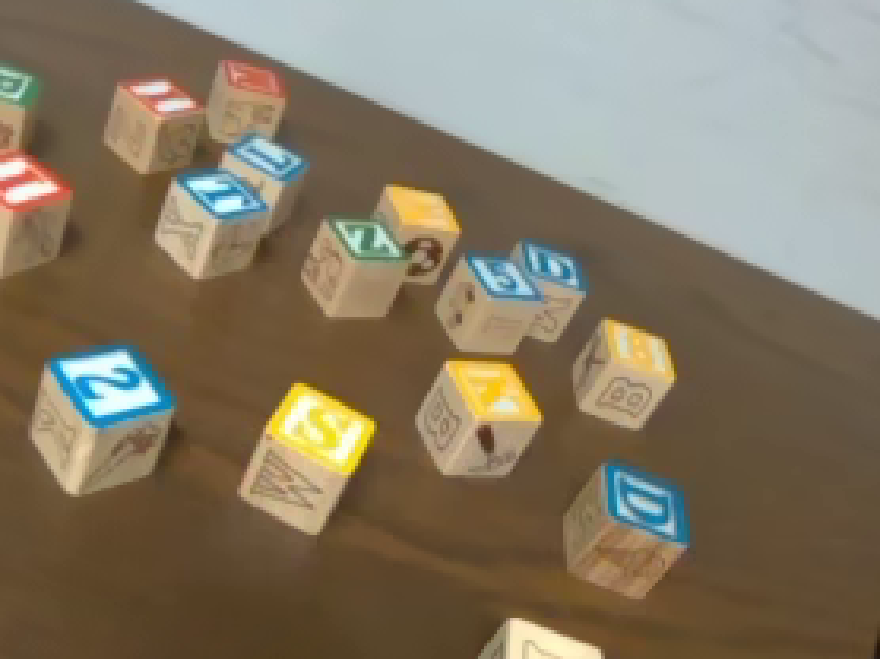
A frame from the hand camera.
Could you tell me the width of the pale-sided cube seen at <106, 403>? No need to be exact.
Probably around 4 cm.
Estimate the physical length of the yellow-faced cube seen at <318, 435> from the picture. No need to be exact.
It's 4 cm long.
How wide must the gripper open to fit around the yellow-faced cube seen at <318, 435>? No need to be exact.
I'd say 3 cm.
